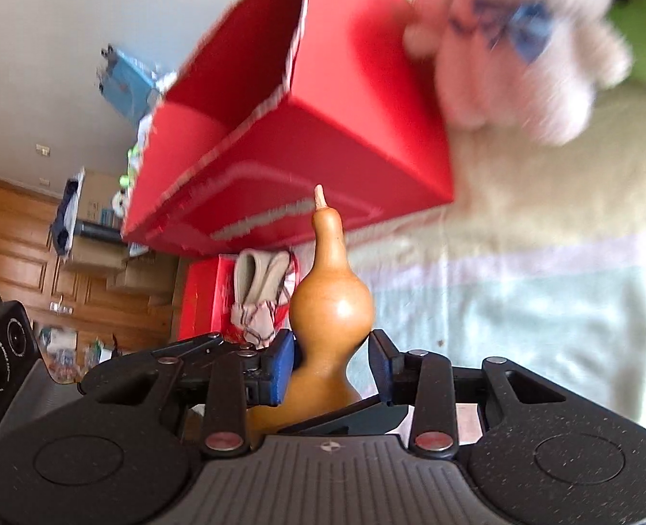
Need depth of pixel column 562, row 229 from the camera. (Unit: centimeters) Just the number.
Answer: 15.9
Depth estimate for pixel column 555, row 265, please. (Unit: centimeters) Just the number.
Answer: 16.0
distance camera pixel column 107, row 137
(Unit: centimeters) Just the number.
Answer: 126.9
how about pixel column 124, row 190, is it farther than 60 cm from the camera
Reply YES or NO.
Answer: YES
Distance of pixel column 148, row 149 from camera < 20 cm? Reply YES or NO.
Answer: NO
